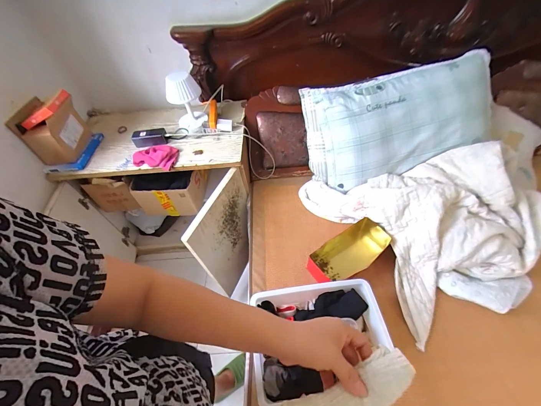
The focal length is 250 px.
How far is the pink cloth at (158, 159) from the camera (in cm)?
98.2
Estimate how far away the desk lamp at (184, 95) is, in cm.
103.0
